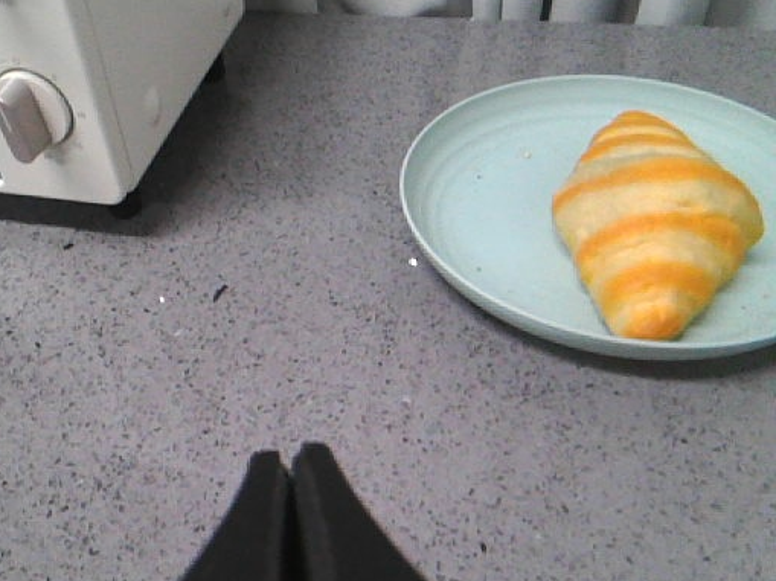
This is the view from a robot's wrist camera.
From this photo, how wide is the bread at 651,220 (cm)? Format: JSON
Answer: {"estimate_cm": 7.9}
Looking at this photo, what's the depth of the pale blue plate at 488,195 (cm)? Format: JSON
Answer: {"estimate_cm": 38.6}
how far away is the bread at 651,220 from the camera in this shot
[cm] Format: JSON
Answer: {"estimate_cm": 30.5}
